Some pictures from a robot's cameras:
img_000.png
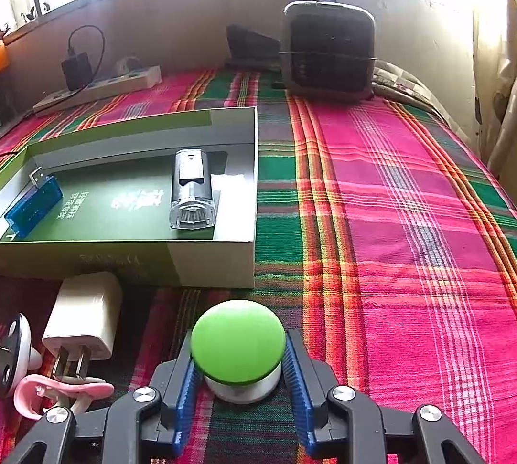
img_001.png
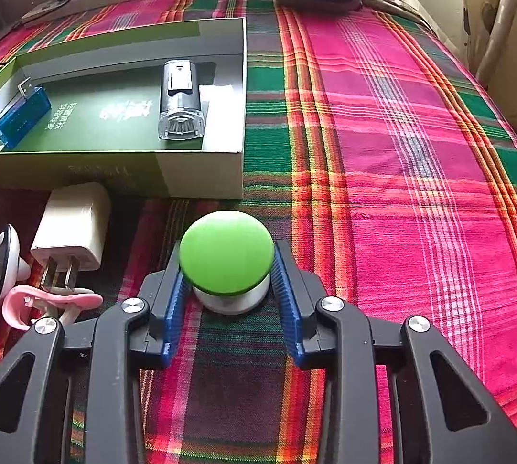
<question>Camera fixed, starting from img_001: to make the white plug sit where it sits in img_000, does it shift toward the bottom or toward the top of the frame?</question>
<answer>toward the bottom</answer>
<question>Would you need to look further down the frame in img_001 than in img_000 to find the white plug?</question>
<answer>no</answer>
